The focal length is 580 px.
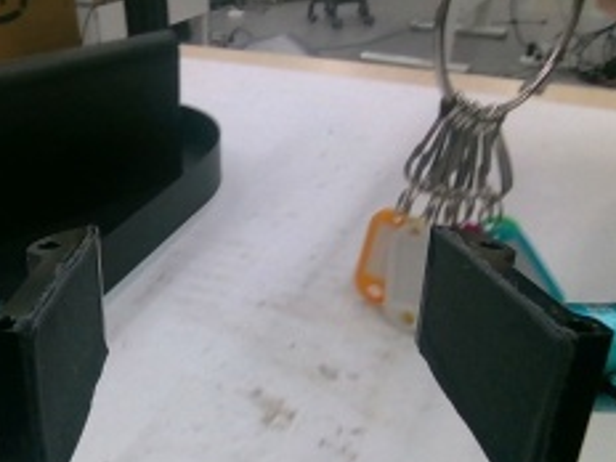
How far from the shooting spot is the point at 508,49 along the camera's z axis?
2.958m

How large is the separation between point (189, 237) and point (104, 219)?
0.187 feet

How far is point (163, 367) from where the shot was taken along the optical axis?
235mm

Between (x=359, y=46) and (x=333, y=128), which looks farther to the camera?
(x=359, y=46)

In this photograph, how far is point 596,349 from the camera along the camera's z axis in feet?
0.251

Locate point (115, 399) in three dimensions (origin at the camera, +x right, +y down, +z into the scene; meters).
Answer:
(-0.076, 0.067, 0.218)

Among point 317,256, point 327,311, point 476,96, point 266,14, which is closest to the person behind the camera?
point 327,311

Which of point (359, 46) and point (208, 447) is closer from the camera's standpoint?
point (208, 447)

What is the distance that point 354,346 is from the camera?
0.254 meters

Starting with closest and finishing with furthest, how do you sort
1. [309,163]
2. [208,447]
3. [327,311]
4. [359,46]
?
[208,447] < [327,311] < [309,163] < [359,46]

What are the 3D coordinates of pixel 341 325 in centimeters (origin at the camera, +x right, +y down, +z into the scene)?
(1.4, 4.3, 26.6)

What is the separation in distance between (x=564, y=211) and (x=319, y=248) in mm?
150

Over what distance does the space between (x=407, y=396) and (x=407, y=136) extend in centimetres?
26.2

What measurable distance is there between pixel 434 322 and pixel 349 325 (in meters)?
0.157

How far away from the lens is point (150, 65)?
1.062 feet

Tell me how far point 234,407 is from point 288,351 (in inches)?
1.49

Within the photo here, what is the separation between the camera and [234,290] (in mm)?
283

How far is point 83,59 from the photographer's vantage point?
0.969 feet

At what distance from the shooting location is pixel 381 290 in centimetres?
28.0

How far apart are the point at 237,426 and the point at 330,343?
0.060 meters

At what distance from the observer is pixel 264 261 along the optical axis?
0.305 m

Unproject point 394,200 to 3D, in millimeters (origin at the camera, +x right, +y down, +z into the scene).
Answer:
(51, -18, 367)

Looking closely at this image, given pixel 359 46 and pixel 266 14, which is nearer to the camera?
pixel 359 46
